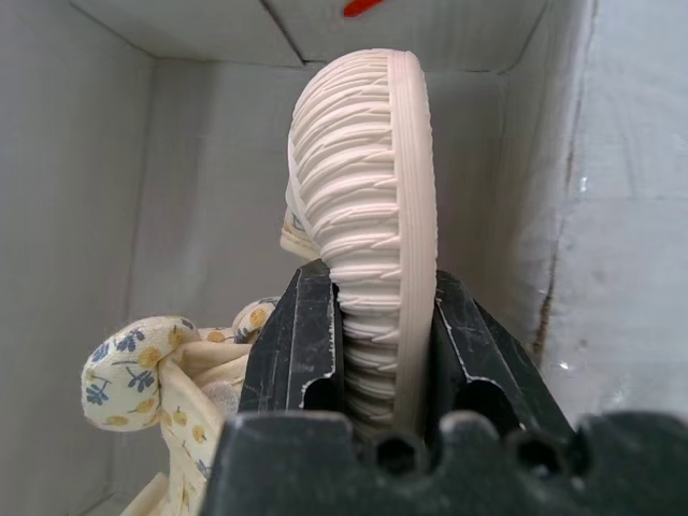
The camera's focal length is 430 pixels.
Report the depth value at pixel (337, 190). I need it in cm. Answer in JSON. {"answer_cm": 7.3}
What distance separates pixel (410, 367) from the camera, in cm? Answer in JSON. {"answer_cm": 6.9}
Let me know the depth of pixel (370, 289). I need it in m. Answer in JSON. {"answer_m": 0.069}
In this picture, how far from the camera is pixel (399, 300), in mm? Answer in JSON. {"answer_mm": 67}
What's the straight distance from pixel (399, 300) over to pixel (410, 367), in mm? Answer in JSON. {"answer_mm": 11}
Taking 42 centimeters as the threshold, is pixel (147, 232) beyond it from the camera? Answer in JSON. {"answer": false}
